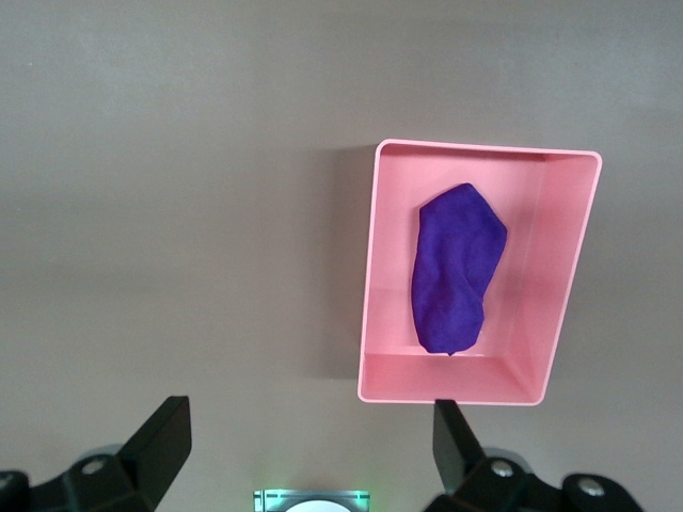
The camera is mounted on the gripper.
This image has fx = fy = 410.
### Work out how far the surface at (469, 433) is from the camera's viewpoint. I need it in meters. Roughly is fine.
0.12 m

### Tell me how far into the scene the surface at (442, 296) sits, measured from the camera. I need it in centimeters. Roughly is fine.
55 cm

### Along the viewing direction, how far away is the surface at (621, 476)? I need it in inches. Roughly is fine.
28 in

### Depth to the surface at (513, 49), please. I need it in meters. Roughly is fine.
0.49 m

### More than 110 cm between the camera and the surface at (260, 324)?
No

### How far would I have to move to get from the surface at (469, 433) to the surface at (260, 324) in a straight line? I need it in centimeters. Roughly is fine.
50 cm

